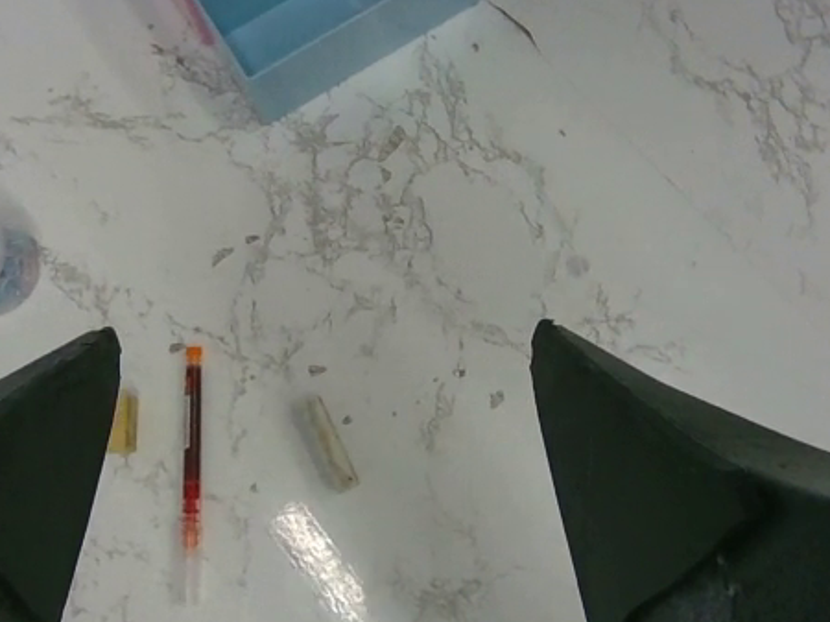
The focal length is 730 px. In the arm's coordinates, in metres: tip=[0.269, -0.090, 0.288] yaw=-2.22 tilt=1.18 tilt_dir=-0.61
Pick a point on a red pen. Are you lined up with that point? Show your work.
Red pen: at (190, 519)
Spot straight below the gripper: (377, 426)
Gap right in the image ≈ -0.104 m
Gap up in the image ≈ -0.050 m
Image right, in the arm's axes = (cos(yaw), sin(yaw)) = (cos(-2.22), sin(-2.22)) = (-0.605, -0.797)
Image up, in the arm's axes = (-sin(yaw), cos(yaw)) = (0.797, -0.605)
Move = gap right * image right + gap up * image up = -0.104 * (-0.605, -0.797) + (-0.050) * (0.797, -0.605) = (0.023, 0.113) m
New position = tip + move = (0.269, -0.090) + (0.023, 0.113) = (0.292, 0.023) m
Distance to move = sqrt(0.023^2 + 0.113^2) = 0.115 m
Lined up (within 0.02 m)? 0.115 >= 0.02, so no
